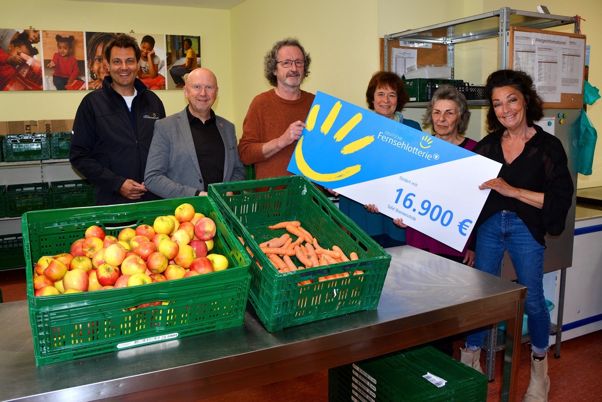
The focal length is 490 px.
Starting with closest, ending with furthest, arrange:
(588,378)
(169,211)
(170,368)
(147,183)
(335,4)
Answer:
(170,368), (169,211), (147,183), (588,378), (335,4)

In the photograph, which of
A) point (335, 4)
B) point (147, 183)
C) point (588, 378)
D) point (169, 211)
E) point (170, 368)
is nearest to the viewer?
point (170, 368)

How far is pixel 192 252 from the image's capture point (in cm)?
149

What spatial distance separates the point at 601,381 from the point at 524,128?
161cm

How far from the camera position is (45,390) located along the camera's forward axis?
1.09 metres

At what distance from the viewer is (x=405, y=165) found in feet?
7.63

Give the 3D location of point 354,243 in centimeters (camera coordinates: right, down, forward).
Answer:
(18, 14, 166)

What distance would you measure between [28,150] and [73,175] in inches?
25.1

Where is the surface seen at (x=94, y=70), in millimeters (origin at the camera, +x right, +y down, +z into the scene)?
(-2606, -1646, 6223)

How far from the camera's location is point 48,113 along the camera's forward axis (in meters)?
6.12

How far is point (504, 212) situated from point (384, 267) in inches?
48.8

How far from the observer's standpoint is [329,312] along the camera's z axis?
4.75 feet

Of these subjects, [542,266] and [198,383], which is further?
[542,266]

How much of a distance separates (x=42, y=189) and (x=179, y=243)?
166 inches

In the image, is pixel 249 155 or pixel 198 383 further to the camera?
pixel 249 155

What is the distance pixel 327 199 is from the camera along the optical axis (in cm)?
178

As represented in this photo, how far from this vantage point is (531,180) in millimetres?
2354

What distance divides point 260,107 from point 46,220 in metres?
1.44

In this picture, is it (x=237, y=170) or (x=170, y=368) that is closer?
(x=170, y=368)

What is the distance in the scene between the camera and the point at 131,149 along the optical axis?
2.81 m

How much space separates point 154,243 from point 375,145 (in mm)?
1256

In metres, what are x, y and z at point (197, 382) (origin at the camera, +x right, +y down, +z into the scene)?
(-0.26, 0.45, 1.23)

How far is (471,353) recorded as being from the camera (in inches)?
108
